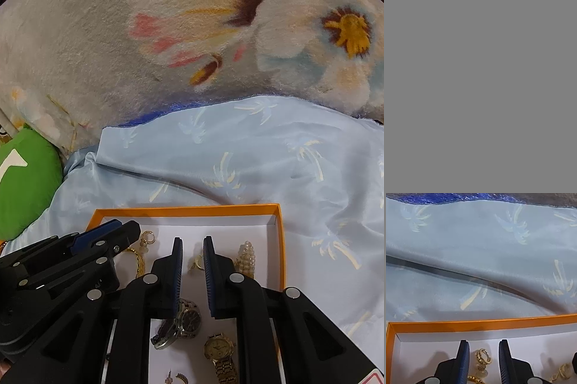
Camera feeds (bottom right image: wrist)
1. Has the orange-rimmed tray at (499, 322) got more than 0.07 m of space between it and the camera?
yes
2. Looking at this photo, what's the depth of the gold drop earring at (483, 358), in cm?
15.2 cm
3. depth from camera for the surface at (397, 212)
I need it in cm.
18.5 cm
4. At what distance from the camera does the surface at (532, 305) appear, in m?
0.186 m
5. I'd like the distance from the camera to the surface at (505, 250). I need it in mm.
189 mm
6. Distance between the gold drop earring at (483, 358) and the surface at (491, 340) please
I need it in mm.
18 mm
